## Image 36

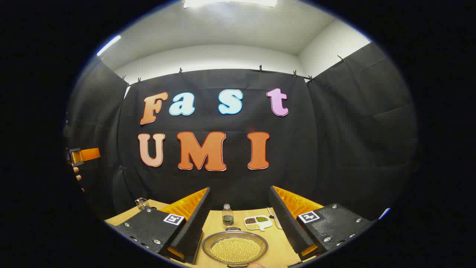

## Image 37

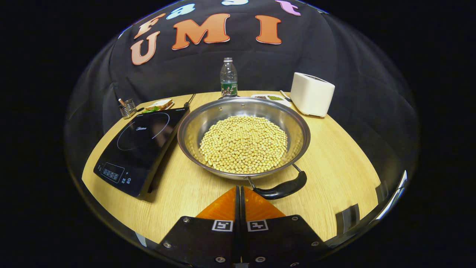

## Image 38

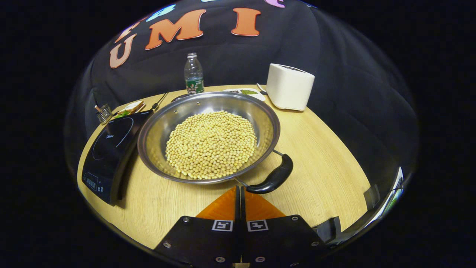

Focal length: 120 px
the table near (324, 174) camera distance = 18 cm
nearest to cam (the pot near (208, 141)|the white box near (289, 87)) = the pot
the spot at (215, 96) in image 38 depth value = 29 cm
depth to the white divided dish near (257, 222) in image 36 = 51 cm
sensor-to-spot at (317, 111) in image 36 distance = 89 cm
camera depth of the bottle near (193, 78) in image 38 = 30 cm
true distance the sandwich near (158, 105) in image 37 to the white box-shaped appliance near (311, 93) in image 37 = 58 cm
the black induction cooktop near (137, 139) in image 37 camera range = 21 cm
